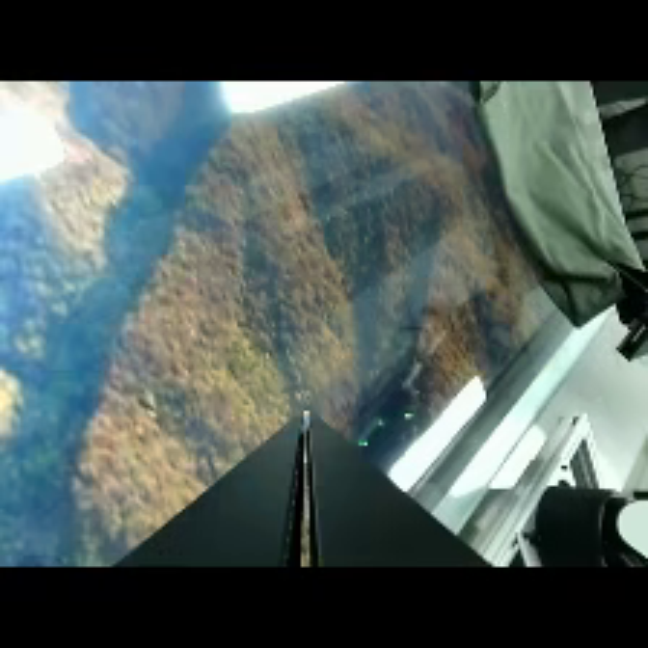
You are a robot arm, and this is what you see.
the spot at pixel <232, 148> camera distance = 519 millimeters
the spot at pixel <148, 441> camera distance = 450 millimeters
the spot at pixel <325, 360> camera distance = 585 millimeters
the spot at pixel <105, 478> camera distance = 425 millimeters
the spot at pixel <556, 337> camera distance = 911 millimeters
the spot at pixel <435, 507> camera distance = 679 millimeters
